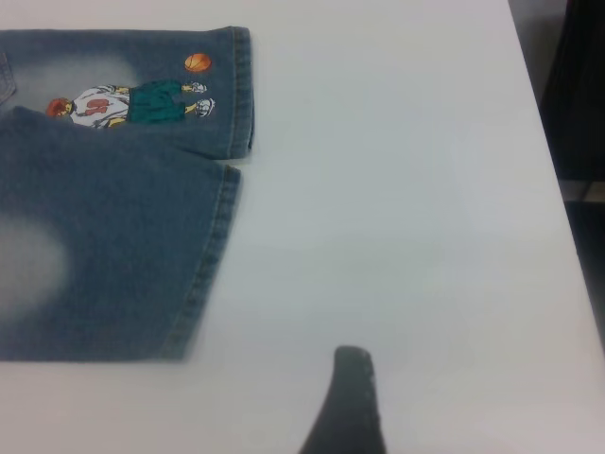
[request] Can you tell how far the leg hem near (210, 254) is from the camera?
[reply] 484 millimetres
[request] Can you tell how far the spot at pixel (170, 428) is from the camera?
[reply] 407 millimetres
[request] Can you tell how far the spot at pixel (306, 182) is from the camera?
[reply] 523 millimetres
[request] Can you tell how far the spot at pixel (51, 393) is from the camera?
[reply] 427 millimetres
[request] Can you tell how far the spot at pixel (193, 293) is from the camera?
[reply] 465 millimetres
